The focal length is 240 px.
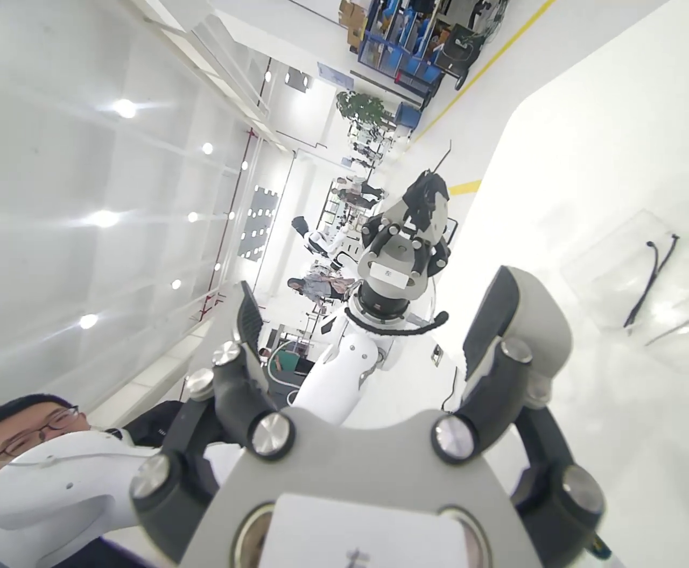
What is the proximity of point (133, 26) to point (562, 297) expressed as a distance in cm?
625.3

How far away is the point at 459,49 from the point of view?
3125 mm

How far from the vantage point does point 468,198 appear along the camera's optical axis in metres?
2.09

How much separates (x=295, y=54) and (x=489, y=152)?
4.73 meters

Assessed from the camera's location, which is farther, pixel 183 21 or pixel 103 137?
pixel 183 21

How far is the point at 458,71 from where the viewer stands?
128.67 inches

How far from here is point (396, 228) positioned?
209 millimetres

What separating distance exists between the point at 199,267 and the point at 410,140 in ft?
19.32

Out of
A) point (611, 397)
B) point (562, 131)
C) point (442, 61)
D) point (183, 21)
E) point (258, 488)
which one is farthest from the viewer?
point (183, 21)

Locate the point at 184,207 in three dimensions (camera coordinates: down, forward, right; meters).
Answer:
(-1.258, 5.143, -3.892)

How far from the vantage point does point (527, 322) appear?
7.8 cm

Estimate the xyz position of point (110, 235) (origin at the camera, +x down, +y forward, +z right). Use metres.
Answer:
(-0.485, 3.875, -4.117)

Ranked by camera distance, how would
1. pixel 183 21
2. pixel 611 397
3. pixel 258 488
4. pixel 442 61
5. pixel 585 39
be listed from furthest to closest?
pixel 183 21 > pixel 442 61 > pixel 585 39 > pixel 611 397 > pixel 258 488

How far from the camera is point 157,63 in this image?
4.08m

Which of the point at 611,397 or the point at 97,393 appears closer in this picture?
the point at 611,397

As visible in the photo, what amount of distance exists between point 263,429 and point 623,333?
13.09 inches

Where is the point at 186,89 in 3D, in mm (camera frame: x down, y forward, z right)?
(-3435, 4668, -3481)

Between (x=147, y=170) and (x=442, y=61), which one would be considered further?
(x=147, y=170)

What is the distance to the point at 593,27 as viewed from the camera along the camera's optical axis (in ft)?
4.46

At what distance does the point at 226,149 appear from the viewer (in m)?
6.00

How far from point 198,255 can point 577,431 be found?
7078 mm

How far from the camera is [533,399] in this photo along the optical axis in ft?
0.23

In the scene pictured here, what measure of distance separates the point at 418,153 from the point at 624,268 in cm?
453.4
